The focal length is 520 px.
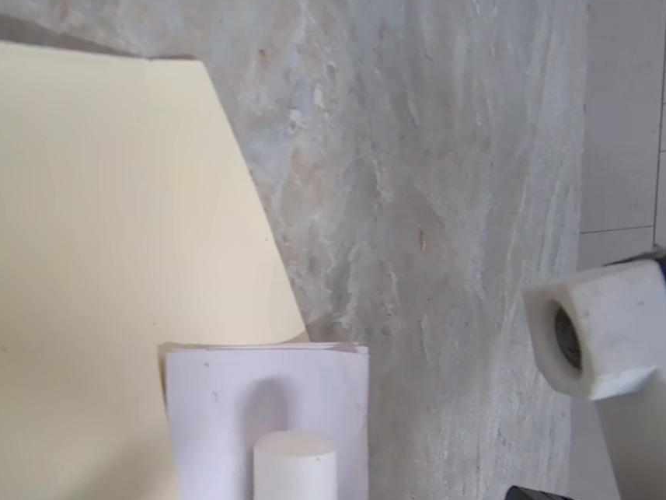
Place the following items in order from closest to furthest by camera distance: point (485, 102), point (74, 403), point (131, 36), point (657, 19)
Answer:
1. point (74, 403)
2. point (131, 36)
3. point (485, 102)
4. point (657, 19)

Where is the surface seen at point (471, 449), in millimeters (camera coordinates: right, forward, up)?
(77, 321, -109)

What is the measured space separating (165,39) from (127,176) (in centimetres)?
3.5

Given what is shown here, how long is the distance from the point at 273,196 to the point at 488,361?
0.222 metres

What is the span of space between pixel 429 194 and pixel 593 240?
15.85 inches

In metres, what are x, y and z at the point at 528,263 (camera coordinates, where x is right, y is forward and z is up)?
(0.125, 0.418, -0.014)

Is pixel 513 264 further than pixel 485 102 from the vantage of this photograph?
Yes

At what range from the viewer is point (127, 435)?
109 mm

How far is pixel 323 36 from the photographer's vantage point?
0.649 ft

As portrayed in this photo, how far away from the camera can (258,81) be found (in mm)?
164

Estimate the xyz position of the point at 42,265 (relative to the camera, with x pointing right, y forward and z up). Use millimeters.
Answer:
(-58, 95, -2)

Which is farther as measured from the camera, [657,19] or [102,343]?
[657,19]

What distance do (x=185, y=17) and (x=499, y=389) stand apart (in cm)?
29.8

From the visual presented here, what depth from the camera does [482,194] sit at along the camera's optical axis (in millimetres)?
338

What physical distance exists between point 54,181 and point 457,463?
0.870 feet

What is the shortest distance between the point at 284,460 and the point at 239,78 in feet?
0.331

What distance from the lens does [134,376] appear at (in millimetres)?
112

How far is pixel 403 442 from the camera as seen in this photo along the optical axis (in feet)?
0.799

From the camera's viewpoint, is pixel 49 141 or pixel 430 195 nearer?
pixel 49 141

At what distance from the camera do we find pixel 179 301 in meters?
0.127

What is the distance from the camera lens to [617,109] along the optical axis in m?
0.619

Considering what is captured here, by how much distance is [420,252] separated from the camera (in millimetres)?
262

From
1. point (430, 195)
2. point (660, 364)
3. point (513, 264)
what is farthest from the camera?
point (513, 264)
